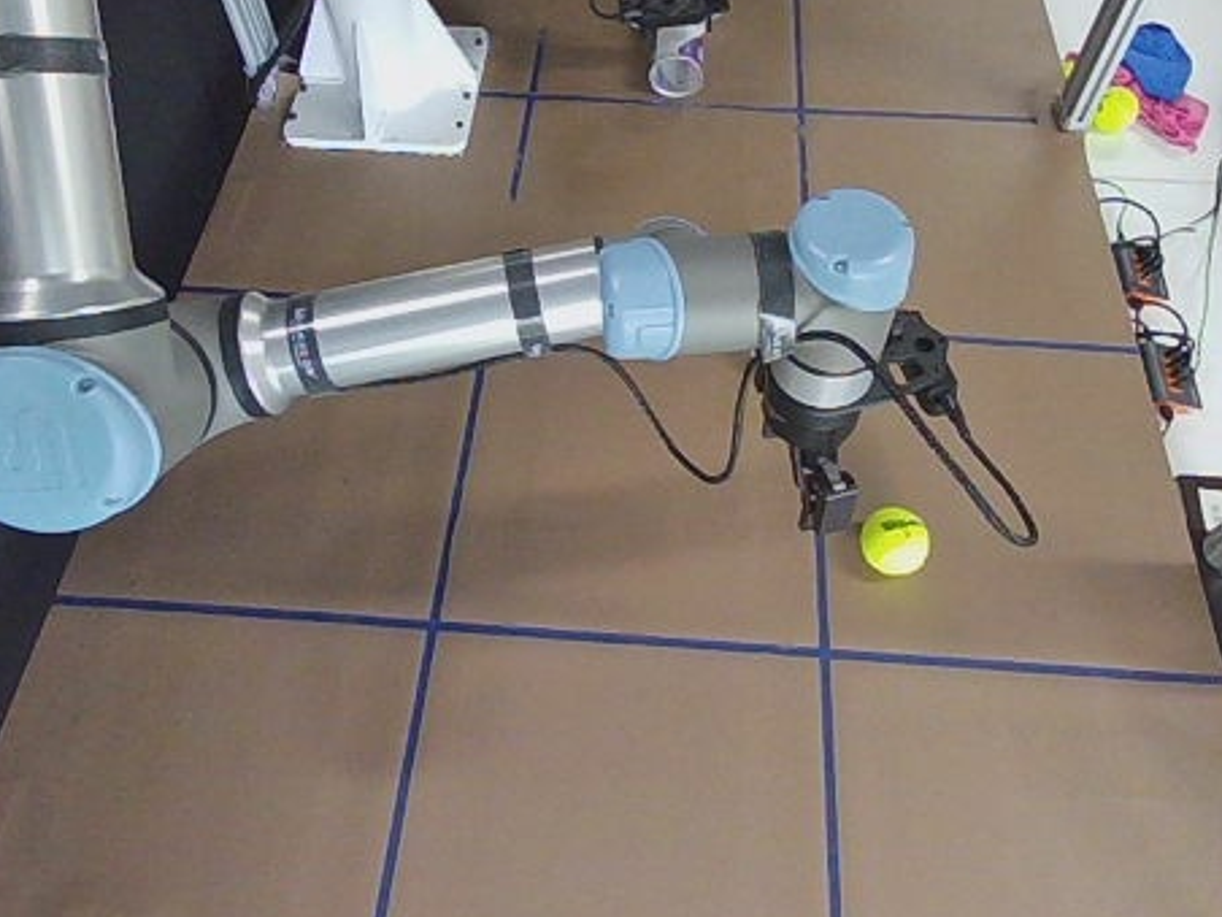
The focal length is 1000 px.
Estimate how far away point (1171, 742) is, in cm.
95.5
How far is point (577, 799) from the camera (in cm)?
92.9
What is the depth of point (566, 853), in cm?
90.4
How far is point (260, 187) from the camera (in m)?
1.37
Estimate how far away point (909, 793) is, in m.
0.93
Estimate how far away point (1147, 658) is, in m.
1.00
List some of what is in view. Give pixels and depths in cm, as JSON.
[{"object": "blue cloth", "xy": [1158, 60], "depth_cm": 164.7}, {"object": "pink cloth", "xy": [1185, 117], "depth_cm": 158.0}]
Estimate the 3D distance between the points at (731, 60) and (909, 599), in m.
0.86
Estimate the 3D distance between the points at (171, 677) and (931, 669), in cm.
75.5
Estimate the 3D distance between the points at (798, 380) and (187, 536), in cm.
73.1
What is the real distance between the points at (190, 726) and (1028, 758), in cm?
80.3
